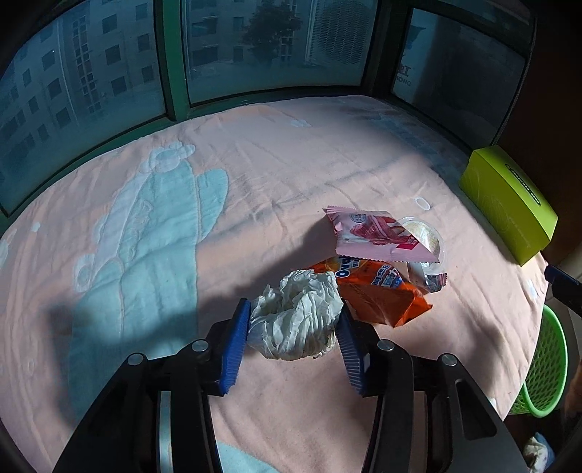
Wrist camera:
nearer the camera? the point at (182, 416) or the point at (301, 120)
The point at (182, 416) is in front.
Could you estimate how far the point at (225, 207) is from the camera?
I'd say 0.253 metres.
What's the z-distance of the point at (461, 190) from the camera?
Somewhere near 0.326 metres.
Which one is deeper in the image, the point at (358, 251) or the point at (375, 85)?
Looks like the point at (375, 85).
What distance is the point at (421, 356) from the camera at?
0.167 metres from the camera.
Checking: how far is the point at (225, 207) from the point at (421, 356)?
It's about 0.265 metres.
